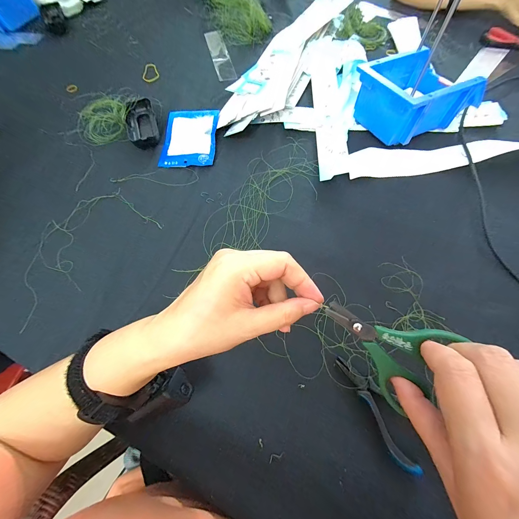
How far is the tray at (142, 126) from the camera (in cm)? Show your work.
Opposite edges: (136, 100), (147, 148)
True size: about 9.2 cm
Size in the image = sqrt((147 - 136)^2 + (148 - 100)^2) = 49 px
Focal length: about 230 px
Depth = focal length * true size / size in the image = 230 * 9.2 / 49 = 43.2 cm
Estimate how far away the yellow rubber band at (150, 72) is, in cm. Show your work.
Opposite edges: (150, 63), (150, 83)
True size: about 4.4 cm
Size in the image = 83 - 63 = 20 px
Depth = focal length * true size / size in the image = 230 * 4.4 / 20 = 50.6 cm
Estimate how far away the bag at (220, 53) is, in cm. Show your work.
Opposite edges: (212, 31), (229, 81)
True size: about 12.1 cm
Size in the image = sqrt((229 - 212)^2 + (81 - 31)^2) = 53 px
Depth = focal length * true size / size in the image = 230 * 12.1 / 53 = 52.5 cm
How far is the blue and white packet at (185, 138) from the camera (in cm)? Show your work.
Opposite edges: (158, 166), (218, 110)
True size: about 15.0 cm
Size in the image = sqrt((218 - 158)^2 + (166 - 110)^2) = 82 px
Depth = focal length * true size / size in the image = 230 * 15.0 / 82 = 42.1 cm
